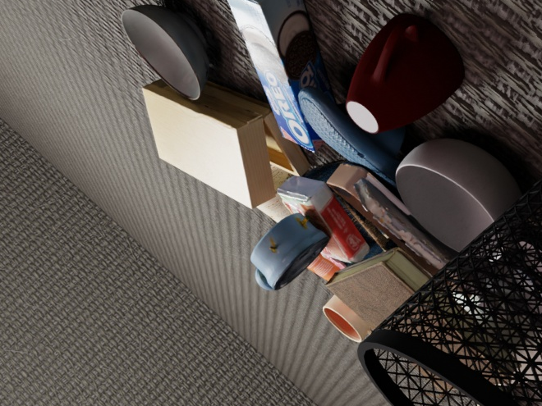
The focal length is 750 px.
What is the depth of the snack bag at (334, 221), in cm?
91.4
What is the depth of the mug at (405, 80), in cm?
65.3
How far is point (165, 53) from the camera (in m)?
0.98
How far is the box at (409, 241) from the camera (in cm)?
83.0
